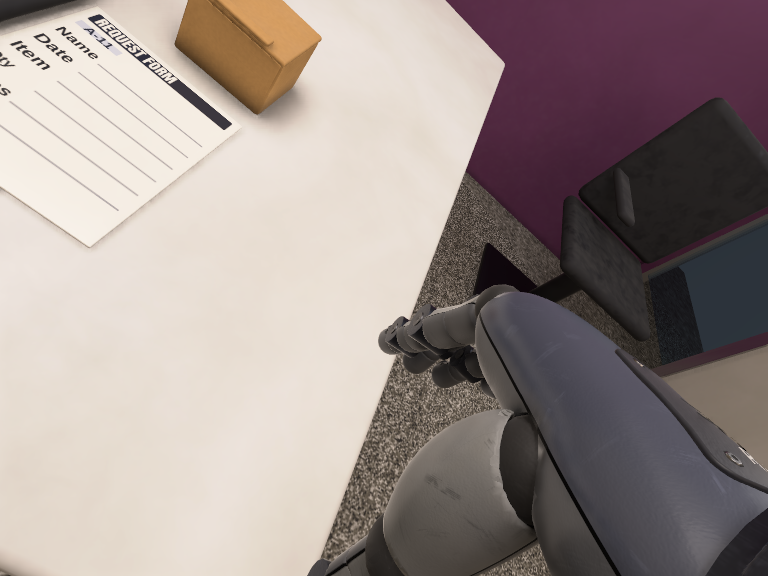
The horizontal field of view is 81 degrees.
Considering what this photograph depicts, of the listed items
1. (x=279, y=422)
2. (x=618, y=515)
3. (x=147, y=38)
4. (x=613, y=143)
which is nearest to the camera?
(x=618, y=515)

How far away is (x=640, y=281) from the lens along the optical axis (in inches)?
72.88

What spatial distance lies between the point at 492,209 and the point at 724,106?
1190mm

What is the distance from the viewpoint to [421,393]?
1592mm

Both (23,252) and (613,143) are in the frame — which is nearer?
(23,252)

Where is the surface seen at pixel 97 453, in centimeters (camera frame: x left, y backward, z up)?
(23.1, -36.0, -13.4)

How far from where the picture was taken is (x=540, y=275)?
251.4 centimetres

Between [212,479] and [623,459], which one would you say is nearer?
[623,459]

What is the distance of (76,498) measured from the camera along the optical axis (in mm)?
340

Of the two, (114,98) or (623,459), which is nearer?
(623,459)

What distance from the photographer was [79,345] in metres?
0.387

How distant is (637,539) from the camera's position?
0.214ft

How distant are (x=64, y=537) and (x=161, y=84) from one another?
50.4 centimetres

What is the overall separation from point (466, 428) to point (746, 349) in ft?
7.256

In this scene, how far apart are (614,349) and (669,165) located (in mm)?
1866

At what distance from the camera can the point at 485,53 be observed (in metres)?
1.374

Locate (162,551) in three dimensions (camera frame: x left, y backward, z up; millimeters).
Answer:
(177, -356, -211)

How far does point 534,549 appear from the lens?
5.164 feet

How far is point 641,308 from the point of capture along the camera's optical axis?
1724 mm

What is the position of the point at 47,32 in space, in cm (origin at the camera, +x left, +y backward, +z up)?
(38.0, -50.3, 28.8)

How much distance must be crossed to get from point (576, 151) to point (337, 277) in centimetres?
210.2

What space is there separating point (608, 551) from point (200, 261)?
0.489m

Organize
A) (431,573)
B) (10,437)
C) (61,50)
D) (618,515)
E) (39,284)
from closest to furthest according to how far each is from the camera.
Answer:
(618,515)
(431,573)
(10,437)
(39,284)
(61,50)
